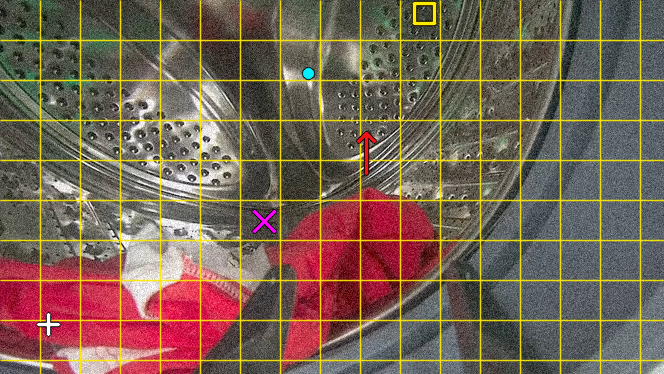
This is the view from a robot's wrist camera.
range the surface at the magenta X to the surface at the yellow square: 27.1 cm
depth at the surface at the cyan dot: 40.2 cm
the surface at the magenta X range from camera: 45.0 cm
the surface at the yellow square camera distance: 38.2 cm
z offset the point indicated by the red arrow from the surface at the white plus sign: 25.5 cm
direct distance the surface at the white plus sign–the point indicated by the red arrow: 33.8 cm
